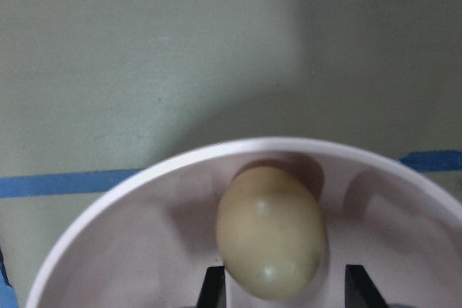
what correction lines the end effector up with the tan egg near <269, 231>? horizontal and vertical Translate 0.7cm to the left and 3.1cm up.
